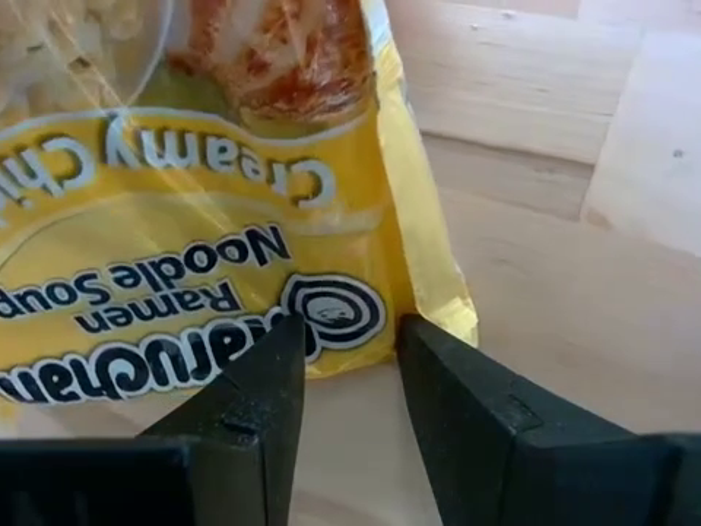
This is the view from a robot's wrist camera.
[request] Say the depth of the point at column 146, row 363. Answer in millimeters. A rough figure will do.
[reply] About 113 mm
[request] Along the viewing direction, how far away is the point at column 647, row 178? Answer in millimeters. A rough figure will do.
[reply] About 102 mm
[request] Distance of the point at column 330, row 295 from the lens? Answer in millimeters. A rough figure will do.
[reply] About 101 mm
